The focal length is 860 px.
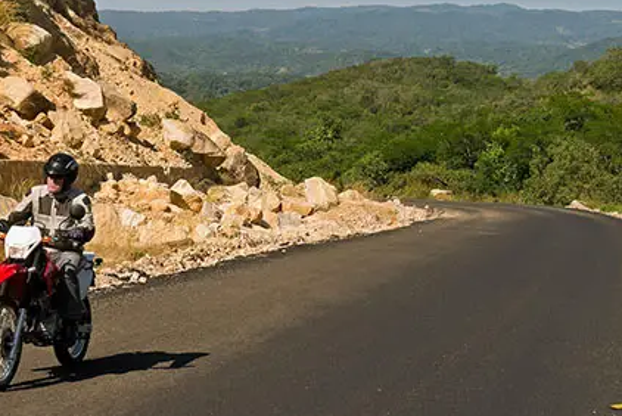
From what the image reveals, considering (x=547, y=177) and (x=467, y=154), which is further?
(x=467, y=154)

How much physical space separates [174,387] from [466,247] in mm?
11863

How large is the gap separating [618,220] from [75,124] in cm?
2114

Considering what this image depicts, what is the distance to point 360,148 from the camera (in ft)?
238

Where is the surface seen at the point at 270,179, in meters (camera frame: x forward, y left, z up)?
(29.39, 1.39, 0.99)

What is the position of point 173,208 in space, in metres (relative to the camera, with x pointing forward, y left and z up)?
(17.32, 2.79, -0.01)

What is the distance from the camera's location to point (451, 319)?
929 centimetres

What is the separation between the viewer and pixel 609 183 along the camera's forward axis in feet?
165

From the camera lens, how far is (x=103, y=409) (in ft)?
18.2

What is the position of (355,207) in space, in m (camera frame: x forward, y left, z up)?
(24.88, -1.30, 0.02)

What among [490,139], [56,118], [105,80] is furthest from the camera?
[490,139]

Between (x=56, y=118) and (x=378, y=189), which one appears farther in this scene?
(x=378, y=189)

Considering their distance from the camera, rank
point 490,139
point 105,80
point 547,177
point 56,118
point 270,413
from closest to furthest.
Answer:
point 270,413 → point 56,118 → point 105,80 → point 547,177 → point 490,139

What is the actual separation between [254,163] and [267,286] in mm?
20109

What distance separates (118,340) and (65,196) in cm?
166

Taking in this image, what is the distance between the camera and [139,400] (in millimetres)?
5775

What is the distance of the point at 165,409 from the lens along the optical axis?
5613 mm

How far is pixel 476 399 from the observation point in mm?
6289

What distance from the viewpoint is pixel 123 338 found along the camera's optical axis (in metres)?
7.69

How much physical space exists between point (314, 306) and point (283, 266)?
118 inches

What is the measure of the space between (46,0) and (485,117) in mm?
52284

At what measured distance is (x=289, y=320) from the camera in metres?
8.75

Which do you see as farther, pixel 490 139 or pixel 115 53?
pixel 490 139
